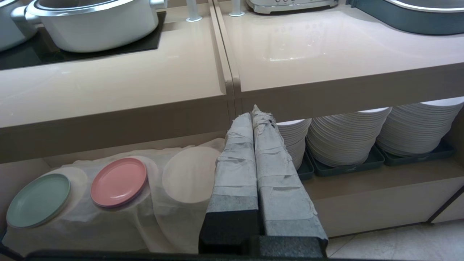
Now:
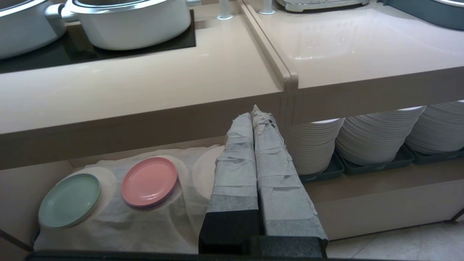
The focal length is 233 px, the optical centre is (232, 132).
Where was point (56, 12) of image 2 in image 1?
[21, 14]
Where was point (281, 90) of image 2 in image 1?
[224, 93]
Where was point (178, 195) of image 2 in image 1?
[146, 196]
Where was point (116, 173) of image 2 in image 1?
[89, 173]
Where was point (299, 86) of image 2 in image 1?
[242, 89]
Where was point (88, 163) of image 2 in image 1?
[64, 163]
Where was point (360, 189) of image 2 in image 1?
[330, 191]
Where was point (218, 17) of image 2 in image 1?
[187, 19]
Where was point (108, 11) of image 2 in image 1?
[67, 13]
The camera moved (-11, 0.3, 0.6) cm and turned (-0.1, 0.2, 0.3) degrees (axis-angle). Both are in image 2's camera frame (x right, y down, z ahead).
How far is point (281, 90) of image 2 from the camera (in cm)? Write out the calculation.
Match in image 1: (224, 93)
Lens distortion: small
Without the rotation = (224, 93) rotated by (0.1, -0.2, -0.3) degrees = (223, 93)
Disparity in x = 223 - 281 = -58 px
Pixels from centre = 223 - 232 = -9 px
Depth = (focal length * move right - pixels from centre * move ahead) / disparity = (233 * (-11) - (-9) * 0.6) / (-58) = (-2563 - (-5.4)) / (-58) = -2557.6 / (-58) = 44.1 cm
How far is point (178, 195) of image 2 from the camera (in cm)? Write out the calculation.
Match in image 1: (146, 196)
Lens distortion: small
Without the rotation = (146, 196) rotated by (0.1, -0.2, -0.3) degrees = (145, 196)
Disparity in x = 145 - 178 = -33 px
Pixels from centre = 145 - 232 = -87 px
Depth = (focal length * move right - pixels from centre * move ahead) / disparity = (233 * (-11) - (-87) * 0.6) / (-33) = (-2563 - (-52.2)) / (-33) = -2510.8 / (-33) = 76.1 cm
